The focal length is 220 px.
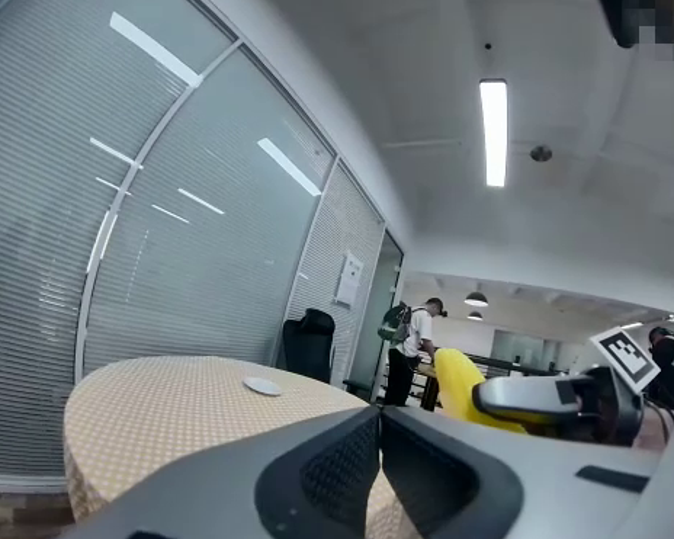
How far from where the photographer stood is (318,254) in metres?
1.741

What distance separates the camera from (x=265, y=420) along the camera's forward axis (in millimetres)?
530

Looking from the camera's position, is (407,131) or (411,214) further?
(411,214)

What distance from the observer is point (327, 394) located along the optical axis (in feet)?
2.844

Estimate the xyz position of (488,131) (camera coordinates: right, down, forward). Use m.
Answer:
(1.214, -1.221, 1.463)

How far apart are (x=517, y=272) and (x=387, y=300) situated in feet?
6.318

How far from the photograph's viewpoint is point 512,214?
2.696 meters

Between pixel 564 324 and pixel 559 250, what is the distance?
2055 mm

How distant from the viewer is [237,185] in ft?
3.787

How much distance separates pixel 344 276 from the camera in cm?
204.7

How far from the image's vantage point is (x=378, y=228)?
254.5cm

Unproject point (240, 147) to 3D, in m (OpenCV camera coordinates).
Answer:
(-0.537, -0.672, 1.131)

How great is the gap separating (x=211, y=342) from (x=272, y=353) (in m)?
0.453

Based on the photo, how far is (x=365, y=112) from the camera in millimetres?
2042

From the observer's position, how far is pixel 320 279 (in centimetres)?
178.5

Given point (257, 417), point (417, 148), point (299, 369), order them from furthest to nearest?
point (417, 148)
point (299, 369)
point (257, 417)

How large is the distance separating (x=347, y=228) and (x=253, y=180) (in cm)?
100.1

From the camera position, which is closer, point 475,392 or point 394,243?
point 475,392

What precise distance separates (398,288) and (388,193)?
1398 millimetres

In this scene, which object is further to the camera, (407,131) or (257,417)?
(407,131)

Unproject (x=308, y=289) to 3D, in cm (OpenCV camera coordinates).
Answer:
(-21.8, 15.3, 168.1)

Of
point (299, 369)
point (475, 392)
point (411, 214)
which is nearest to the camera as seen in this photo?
point (475, 392)

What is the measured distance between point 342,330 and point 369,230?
1106 mm
